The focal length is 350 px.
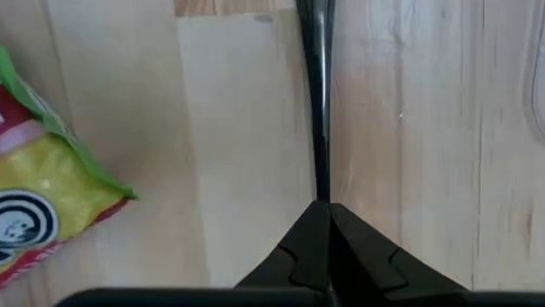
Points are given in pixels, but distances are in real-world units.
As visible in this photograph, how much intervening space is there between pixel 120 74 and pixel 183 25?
0.029 metres

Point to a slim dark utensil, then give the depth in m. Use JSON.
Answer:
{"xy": [321, 181], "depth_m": 0.135}

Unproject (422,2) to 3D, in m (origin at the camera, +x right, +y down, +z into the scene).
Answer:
(0.053, -0.053, 0.122)

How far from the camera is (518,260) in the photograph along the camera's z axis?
0.457 feet

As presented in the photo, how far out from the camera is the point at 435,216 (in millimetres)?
137

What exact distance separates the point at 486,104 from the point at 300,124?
0.231 ft

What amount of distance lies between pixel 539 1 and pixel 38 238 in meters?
0.190

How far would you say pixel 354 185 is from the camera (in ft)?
0.447

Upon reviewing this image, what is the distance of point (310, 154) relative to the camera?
5.29 inches

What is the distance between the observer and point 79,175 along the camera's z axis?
0.390 feet

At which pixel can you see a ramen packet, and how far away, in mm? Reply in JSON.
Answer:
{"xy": [12, 210], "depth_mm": 115}

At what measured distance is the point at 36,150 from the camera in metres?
0.115

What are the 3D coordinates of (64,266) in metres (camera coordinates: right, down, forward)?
(-0.084, 0.046, 0.148)

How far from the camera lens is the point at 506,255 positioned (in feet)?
0.456

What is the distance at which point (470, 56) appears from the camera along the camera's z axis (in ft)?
0.408

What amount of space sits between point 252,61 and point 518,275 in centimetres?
13.9
